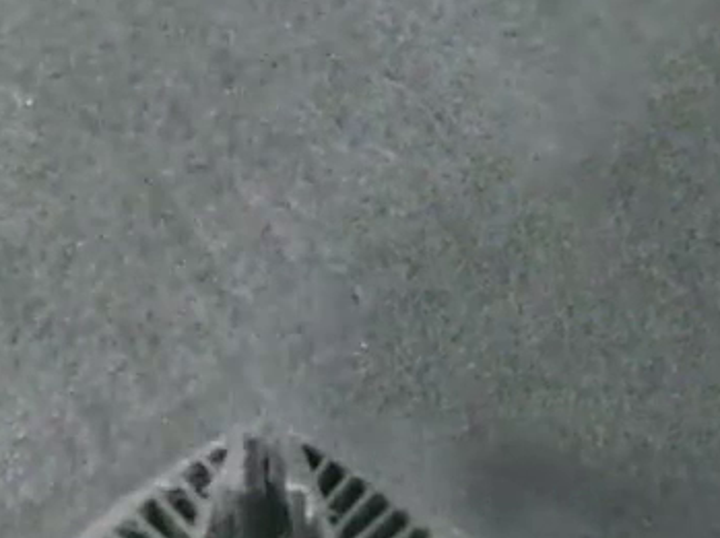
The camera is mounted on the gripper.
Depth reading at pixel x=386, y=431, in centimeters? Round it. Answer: 15 cm.
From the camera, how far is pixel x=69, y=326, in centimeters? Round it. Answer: 17 cm.
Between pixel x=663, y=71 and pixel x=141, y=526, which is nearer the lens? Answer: Pixel x=141, y=526.
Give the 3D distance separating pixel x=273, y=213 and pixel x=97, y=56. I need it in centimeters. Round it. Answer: 5 cm.
